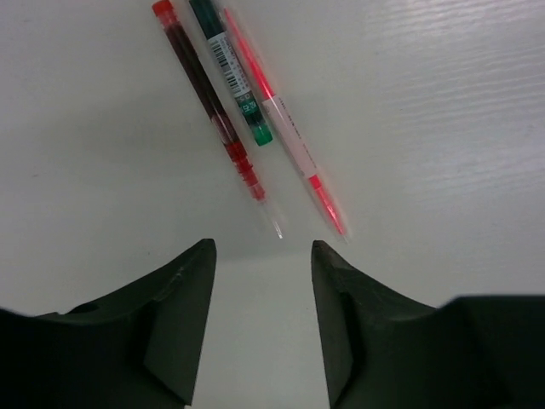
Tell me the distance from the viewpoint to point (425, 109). 167 mm
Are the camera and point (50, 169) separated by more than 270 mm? no
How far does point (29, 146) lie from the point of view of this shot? 208 mm
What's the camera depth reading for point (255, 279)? 237 mm
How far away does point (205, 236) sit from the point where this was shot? 224 mm
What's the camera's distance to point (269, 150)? 188 mm
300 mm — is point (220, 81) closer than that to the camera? yes
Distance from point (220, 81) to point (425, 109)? 105 mm
